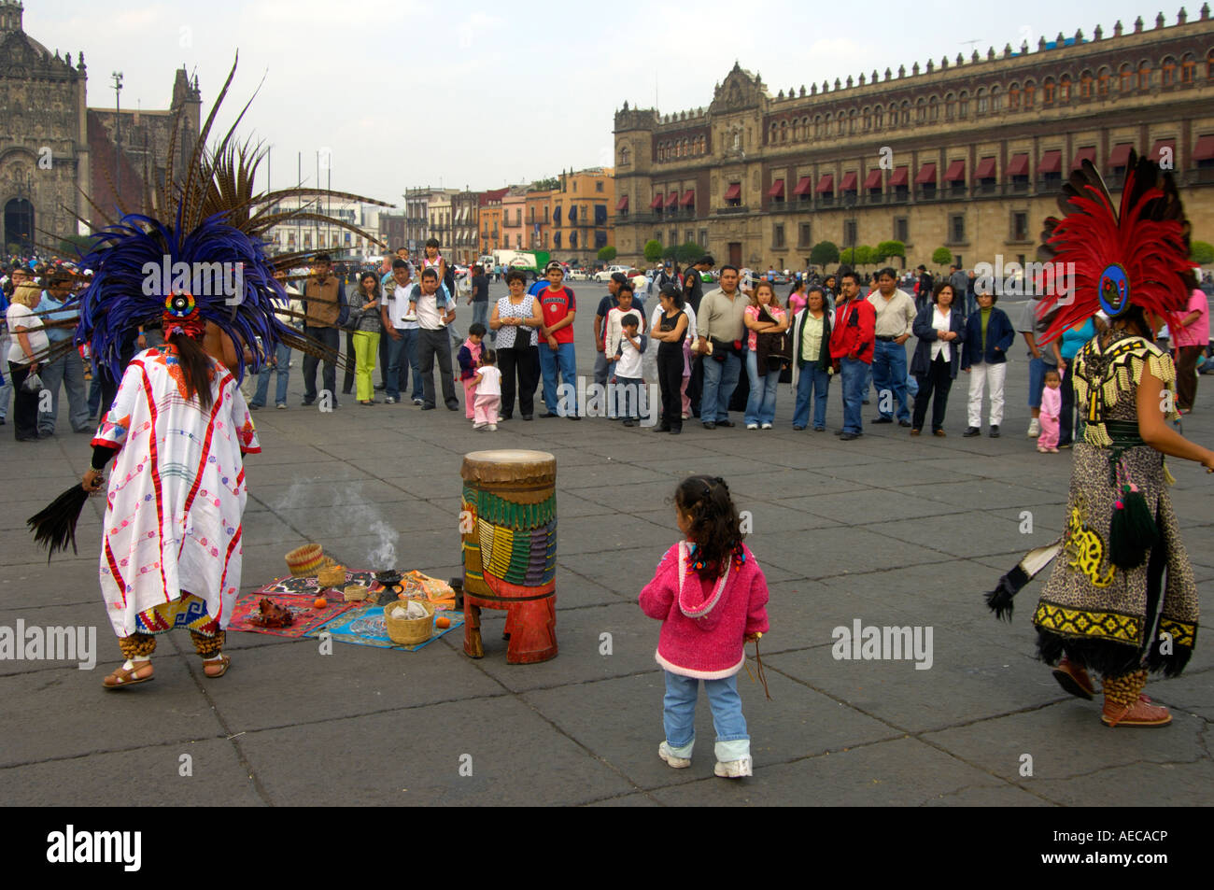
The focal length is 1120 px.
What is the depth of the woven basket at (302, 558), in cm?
597.7
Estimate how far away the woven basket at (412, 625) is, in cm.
514.8
